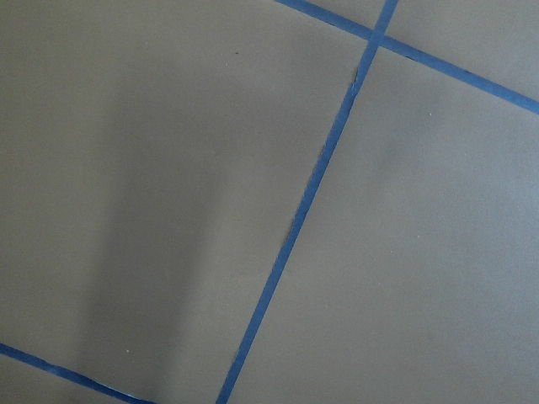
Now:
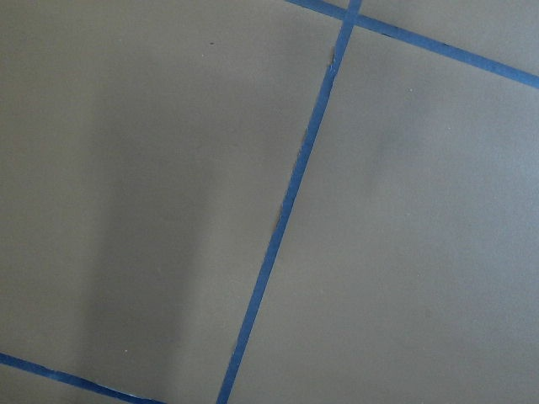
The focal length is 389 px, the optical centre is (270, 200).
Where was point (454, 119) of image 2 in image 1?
[470, 146]
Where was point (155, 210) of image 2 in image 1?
[167, 214]
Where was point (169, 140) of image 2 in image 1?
[187, 146]
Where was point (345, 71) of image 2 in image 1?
[367, 91]
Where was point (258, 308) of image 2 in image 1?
[261, 318]
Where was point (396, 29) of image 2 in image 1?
[420, 52]
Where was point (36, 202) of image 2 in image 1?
[50, 197]
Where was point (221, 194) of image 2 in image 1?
[235, 203]
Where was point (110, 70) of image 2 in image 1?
[134, 72]
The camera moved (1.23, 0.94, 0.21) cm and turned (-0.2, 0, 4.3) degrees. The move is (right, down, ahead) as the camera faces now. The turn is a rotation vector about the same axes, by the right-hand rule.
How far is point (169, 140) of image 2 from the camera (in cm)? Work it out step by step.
Same point in image 1: (187, 146)
Lens distortion: small
Without the rotation = (187, 146) rotated by (0.2, 0, -4.3) degrees = (183, 151)
Disparity in x = 183 - 169 = 14 px
Pixels from centre = 183 - 270 = -87 px
Depth = (focal length * move right - pixels from centre * move ahead) / disparity = (389 * 1.23 - (-87) * 0.21) / 14 = (478.47 - (-18.27)) / 14 = 496.74 / 14 = 35.5 cm
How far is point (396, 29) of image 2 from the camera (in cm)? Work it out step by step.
Same point in image 1: (420, 52)
Lens distortion: small
Without the rotation = (420, 52) rotated by (0.2, 0, -4.3) degrees = (409, 40)
Disparity in x = 409 - 396 = 13 px
Pixels from centre = 409 - 270 = 139 px
Depth = (focal length * move right - pixels from centre * move ahead) / disparity = (389 * 1.23 - 139 * 0.21) / 13 = (478.47 - 29.19) / 13 = 449.28 / 13 = 34.6 cm
